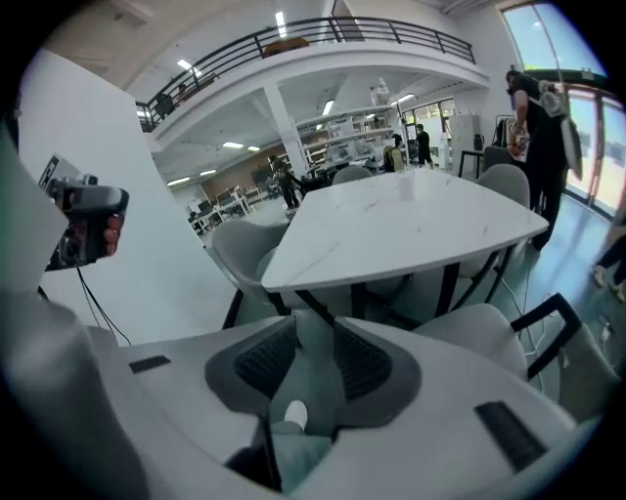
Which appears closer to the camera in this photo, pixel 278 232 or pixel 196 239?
pixel 278 232

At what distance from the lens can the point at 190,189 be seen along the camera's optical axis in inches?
158.33

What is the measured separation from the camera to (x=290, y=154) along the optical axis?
2158mm

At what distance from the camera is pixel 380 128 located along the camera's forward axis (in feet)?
6.767

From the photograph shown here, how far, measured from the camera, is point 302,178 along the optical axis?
7.086ft

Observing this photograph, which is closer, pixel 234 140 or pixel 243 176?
pixel 234 140

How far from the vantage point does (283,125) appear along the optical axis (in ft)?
6.210

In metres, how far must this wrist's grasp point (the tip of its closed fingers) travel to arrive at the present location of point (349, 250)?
0.189

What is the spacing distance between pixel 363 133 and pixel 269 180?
336.9 cm

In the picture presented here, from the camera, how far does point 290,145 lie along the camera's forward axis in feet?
6.799

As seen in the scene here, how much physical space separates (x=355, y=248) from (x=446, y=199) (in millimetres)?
324

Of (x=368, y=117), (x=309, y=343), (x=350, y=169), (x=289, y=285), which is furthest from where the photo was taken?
(x=368, y=117)

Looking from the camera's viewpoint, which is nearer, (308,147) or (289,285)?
(289,285)

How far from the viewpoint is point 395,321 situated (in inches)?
30.00

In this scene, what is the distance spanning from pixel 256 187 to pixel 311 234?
4.970 m

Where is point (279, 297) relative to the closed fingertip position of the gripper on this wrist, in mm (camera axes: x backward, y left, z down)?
(-389, 113, 121)

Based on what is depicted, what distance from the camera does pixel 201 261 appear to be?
1045 mm

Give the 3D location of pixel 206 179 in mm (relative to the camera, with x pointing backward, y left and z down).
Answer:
(-4310, 3801, -2457)

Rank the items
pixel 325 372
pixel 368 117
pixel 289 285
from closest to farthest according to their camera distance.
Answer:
pixel 289 285, pixel 325 372, pixel 368 117

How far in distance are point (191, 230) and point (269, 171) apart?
4.158 m

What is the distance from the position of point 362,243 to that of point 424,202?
248 mm

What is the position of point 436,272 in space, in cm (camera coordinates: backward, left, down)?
(-91.0, -92.4, 18.8)

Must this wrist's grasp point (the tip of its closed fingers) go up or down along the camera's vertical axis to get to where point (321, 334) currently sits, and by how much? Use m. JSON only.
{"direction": "down", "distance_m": 0.495}

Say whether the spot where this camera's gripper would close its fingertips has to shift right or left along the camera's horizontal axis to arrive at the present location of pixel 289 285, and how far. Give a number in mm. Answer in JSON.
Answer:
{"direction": "left", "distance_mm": 35}

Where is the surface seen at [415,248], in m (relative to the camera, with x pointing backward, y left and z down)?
(-0.221, -0.172, 0.001)

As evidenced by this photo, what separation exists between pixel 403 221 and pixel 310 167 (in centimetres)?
253.2

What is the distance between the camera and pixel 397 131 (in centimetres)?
213.3
